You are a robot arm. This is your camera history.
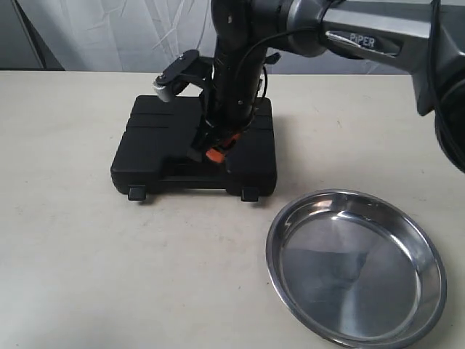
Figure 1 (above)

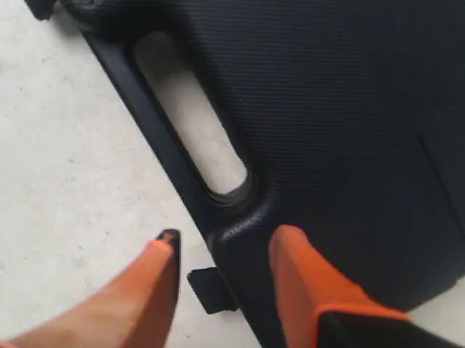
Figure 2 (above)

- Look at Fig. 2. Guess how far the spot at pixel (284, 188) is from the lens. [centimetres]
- I'd say 16.5 centimeters.
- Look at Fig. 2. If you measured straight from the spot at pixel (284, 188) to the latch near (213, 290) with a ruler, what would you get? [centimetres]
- Roughly 7.7 centimeters.
